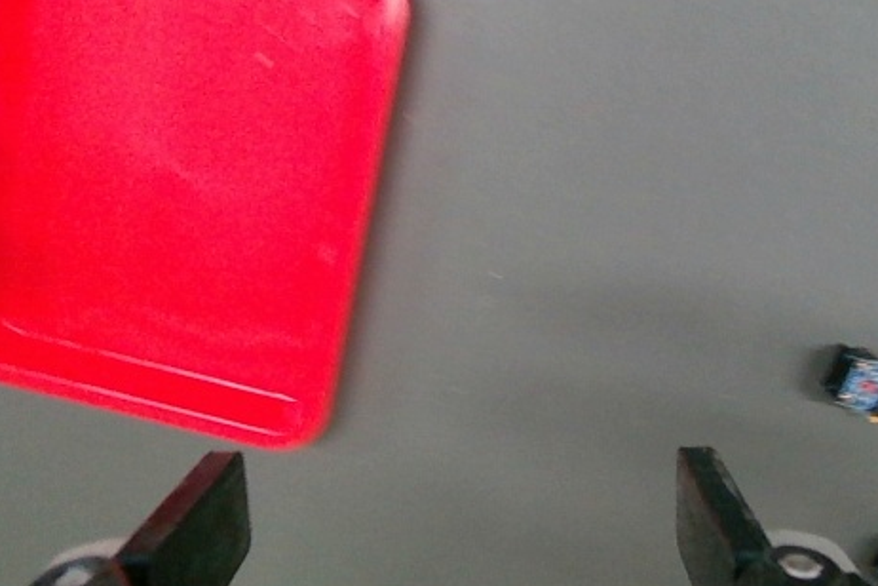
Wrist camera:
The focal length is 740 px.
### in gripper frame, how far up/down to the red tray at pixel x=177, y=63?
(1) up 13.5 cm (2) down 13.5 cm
(1)

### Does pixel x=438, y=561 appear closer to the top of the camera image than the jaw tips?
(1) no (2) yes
(1)

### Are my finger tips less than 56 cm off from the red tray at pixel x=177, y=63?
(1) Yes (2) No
(1)

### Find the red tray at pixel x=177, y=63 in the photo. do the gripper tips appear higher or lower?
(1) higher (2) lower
(2)

